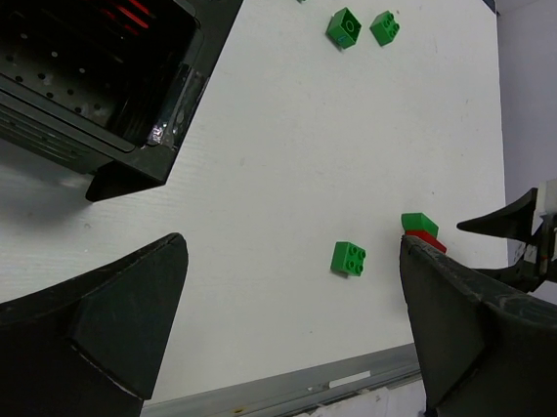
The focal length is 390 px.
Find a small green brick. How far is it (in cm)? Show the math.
Position in the image: (385, 27)
Edge pixels: (377, 16), (393, 40)
Apparent size = √((393 − 377)² + (40 − 16)²) = 29 px
Physical size ≈ 3.9 cm
Distance = focal length × physical size ÷ apparent size = 390 × 3.9 ÷ 29 = 52.4 cm
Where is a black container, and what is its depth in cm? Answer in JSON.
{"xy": [111, 45], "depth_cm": 23.6}
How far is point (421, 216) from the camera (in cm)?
51.2
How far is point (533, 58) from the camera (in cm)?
84.4
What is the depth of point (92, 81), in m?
0.258
